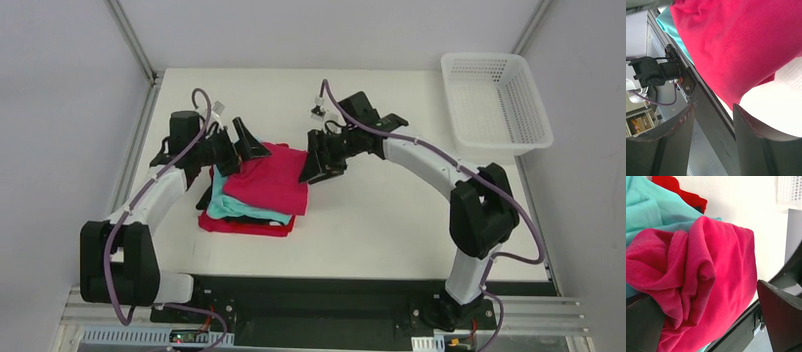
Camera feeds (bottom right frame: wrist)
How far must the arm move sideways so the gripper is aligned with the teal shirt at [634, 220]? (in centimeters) Should be 7.6 cm left.
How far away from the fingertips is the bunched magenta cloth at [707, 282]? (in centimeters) It's 3.4 cm.
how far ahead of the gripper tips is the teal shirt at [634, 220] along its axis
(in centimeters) Still 3.9 cm.
